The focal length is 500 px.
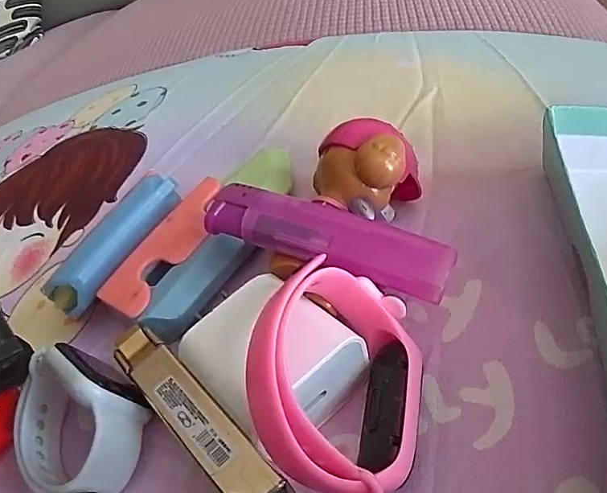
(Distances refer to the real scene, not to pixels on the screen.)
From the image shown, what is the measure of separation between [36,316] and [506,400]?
20.6cm

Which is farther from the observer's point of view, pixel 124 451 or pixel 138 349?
pixel 138 349

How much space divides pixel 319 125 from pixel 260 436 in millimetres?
177

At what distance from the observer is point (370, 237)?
145mm

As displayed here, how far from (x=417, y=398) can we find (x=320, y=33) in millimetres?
341

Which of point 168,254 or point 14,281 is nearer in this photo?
point 168,254

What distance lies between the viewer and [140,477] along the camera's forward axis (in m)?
0.138

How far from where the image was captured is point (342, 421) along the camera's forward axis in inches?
5.46

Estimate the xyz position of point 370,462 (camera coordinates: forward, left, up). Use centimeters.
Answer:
(11.8, -1.8, -5.5)

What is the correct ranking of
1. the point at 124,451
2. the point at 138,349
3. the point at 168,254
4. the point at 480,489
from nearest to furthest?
the point at 480,489 → the point at 124,451 → the point at 138,349 → the point at 168,254

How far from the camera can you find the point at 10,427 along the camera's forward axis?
0.521 feet

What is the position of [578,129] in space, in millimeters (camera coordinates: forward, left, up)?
(174, -106, 54)

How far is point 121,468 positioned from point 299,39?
1.126ft

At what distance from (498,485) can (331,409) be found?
0.053m

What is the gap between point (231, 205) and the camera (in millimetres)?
165

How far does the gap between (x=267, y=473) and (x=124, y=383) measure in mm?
63

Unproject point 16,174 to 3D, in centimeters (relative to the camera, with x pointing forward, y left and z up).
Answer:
(32.3, 20.7, 6.8)

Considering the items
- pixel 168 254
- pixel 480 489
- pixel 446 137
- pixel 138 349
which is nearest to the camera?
pixel 480 489

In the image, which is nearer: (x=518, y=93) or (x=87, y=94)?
(x=518, y=93)

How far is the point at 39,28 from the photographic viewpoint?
2.978ft

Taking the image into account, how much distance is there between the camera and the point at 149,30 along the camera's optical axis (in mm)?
527

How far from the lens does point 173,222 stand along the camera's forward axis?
19.6 cm

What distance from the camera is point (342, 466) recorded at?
0.110m
